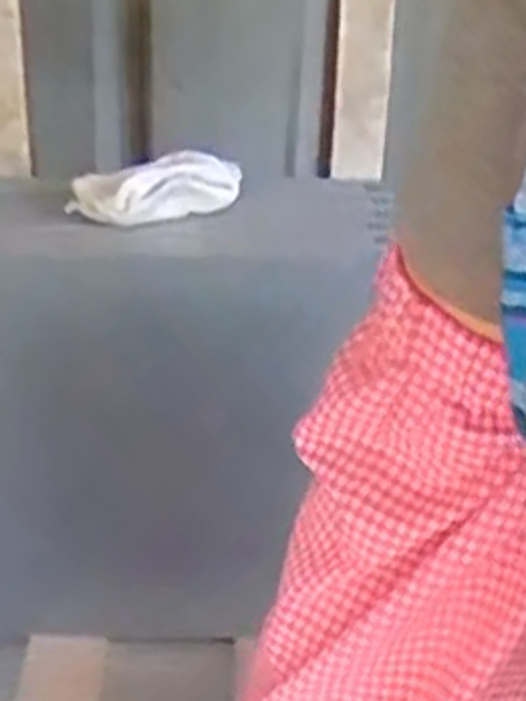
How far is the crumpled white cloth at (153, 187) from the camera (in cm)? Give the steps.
Edge pixels: (65, 205), (243, 177)
Actual span ≈ 12.7 cm
Apparent span = √((243 − 65)² + (205 − 177)²) = 180 px
Focal length ≈ 1240 px
Distance from the camera = focal length × actual span ÷ apparent span = 1240 × 12.7 ÷ 180 = 87.5 cm
